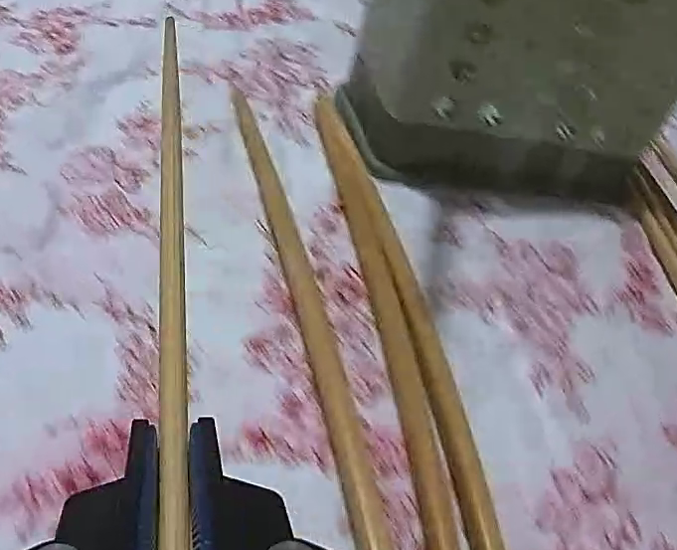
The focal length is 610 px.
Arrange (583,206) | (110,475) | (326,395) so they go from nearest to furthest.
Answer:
(110,475), (326,395), (583,206)

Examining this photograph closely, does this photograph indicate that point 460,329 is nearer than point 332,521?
No

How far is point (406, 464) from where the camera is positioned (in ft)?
0.47

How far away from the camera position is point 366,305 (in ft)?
0.57

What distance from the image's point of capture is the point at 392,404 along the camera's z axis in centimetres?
15.4

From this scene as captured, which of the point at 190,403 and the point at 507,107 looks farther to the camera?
the point at 507,107

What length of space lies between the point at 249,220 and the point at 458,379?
0.250 ft

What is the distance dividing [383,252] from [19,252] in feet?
0.34

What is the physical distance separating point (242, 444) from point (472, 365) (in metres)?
0.07

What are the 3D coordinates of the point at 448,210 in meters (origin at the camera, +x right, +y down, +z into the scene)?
(0.039, -0.022, 0.212)

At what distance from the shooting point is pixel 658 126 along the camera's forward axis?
23.0cm

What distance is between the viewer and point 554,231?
225 millimetres

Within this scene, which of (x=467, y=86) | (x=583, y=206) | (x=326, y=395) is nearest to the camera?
(x=326, y=395)

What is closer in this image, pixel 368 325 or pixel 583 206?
pixel 368 325

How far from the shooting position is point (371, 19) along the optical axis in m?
0.21

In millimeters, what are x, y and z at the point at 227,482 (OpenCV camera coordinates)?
(-17, 34, 96)

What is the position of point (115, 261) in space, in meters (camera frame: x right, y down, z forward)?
(-0.059, -0.004, 0.156)

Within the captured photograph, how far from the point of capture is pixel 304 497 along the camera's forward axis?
131 millimetres

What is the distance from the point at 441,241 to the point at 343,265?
39 millimetres

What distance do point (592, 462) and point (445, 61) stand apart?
126 mm

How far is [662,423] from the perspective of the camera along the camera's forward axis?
180mm

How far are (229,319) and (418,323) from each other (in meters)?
0.05

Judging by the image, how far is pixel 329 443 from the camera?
142 mm
